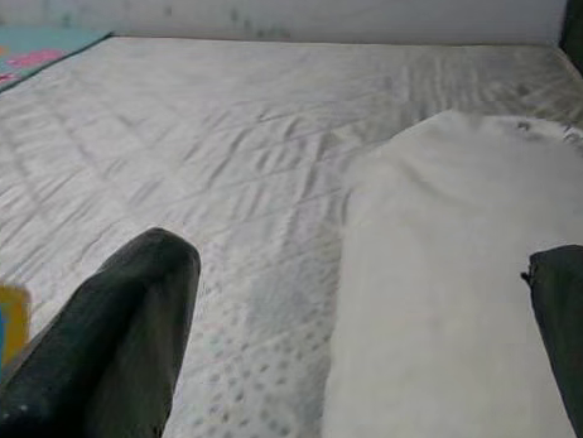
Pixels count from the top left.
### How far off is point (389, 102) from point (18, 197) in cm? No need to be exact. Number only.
63

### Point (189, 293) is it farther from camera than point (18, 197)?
no

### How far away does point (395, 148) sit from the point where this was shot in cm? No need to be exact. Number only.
54

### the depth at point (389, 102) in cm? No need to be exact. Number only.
96

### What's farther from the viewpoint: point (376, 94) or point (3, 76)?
point (3, 76)

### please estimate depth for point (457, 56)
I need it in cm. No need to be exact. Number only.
116

